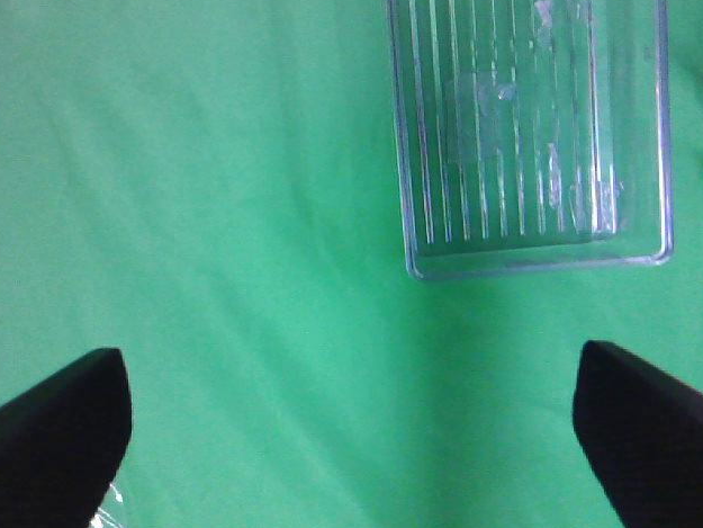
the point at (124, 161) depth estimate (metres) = 0.327
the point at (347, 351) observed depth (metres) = 0.341
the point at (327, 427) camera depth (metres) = 0.348
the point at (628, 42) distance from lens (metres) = 0.307
